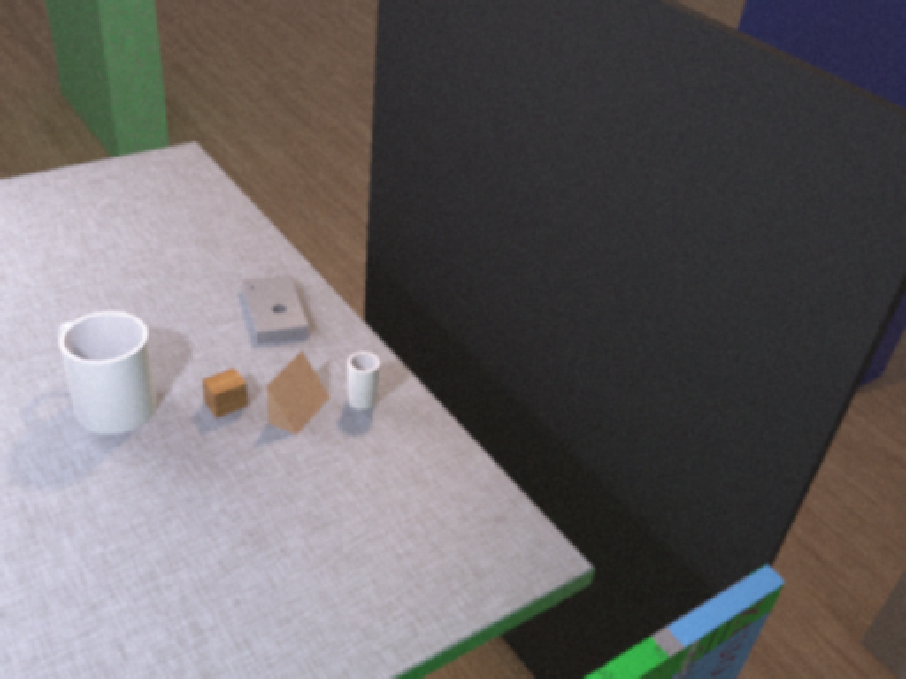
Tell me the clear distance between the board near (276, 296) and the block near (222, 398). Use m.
0.092 metres.
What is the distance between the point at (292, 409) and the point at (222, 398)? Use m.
0.081 metres.
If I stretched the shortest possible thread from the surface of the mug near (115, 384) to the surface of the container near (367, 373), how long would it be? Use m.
0.220 metres.
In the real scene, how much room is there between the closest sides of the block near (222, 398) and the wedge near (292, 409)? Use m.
0.035 metres.
